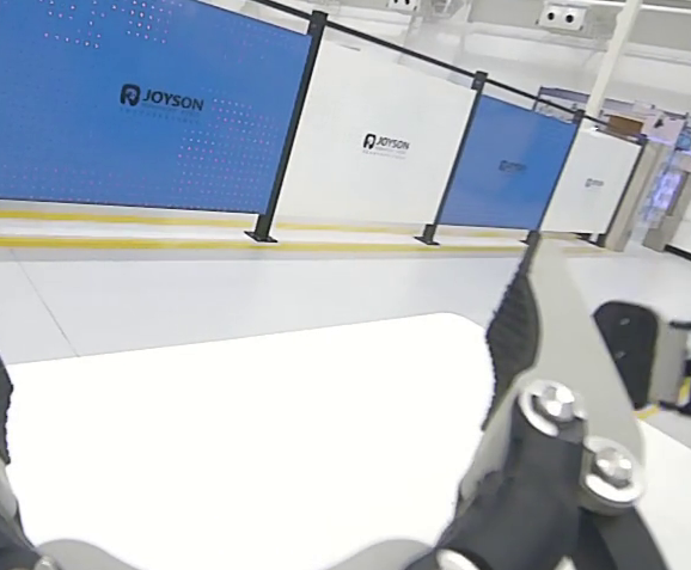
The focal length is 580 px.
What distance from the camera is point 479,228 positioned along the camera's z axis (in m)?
4.630

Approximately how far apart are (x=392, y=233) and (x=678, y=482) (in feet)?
10.964

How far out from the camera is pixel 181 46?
7.200 ft

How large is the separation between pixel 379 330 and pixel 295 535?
39.0cm

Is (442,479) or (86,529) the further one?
(442,479)

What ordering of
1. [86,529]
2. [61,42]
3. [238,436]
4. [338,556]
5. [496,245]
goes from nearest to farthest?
[86,529], [338,556], [238,436], [61,42], [496,245]

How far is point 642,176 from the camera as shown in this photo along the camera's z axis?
5.345 meters

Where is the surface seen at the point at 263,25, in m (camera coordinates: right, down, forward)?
(-0.354, -1.157, 2.429)

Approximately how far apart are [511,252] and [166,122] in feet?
9.708

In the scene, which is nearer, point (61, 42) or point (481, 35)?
point (61, 42)

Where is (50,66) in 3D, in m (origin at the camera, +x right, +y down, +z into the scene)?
(-1.067, -0.792, 1.877)

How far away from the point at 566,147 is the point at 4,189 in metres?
4.027

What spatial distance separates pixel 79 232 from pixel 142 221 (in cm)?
36.8

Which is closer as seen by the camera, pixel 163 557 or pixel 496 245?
pixel 163 557

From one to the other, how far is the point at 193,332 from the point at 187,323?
0.061 metres

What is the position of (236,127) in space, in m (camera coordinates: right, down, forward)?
(-0.502, -0.729, 2.568)

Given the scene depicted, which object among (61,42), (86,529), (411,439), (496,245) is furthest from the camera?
(496,245)

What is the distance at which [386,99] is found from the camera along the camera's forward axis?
317.0cm

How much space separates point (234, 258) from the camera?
2.522m

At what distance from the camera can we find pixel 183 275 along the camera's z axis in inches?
86.65

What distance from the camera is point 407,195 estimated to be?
3682 mm

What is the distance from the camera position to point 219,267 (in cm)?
238.8

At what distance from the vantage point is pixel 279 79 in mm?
2620
